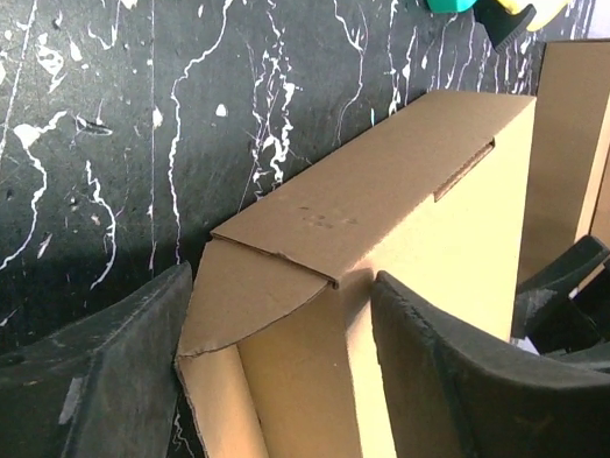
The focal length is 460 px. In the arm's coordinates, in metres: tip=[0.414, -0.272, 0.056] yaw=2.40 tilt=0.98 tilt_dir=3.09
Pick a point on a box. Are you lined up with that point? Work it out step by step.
Box: pixel (418, 201)
Where the gripper would land, going straight down: (279, 278)
Gap right in the picture ~ 0.051 m
Gap up in the picture ~ 0.020 m
Picture right, in the arm's axes = (cos(yaw), sin(yaw)) = (cos(2.40), sin(2.40)) = (-0.737, 0.675)
Picture up, in the arm's axes = (-sin(yaw), cos(yaw)) = (-0.675, -0.737)
Move = gap right * picture right + gap up * picture up = 0.051 * (-0.737, 0.675) + 0.020 * (-0.675, -0.737) = (-0.051, 0.020) m
Goal = tip + move = (0.414, -0.272) + (-0.051, 0.020) = (0.363, -0.252) m
Distance to move = sqrt((-0.051)**2 + 0.020**2) = 0.055 m
Lined up (within 0.02 m)? 0.055 >= 0.02, so no
